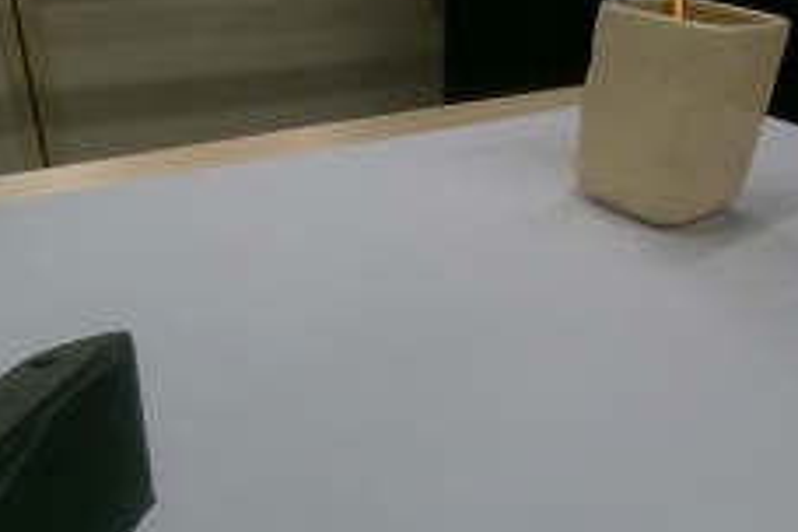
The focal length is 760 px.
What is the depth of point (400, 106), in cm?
193.6
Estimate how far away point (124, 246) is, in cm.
36.4
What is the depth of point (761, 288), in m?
0.373
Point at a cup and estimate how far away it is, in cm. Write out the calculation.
Position in the image: (677, 106)
Edges: (586, 88), (756, 131)
Span in pixels = sqrt((756 - 586)**2 + (131 - 88)**2) = 175 px
Actual span ~ 9.5 cm
Distance from the camera = focal length * actual span / span in pixels = 760 * 9.5 / 175 = 41.3 cm
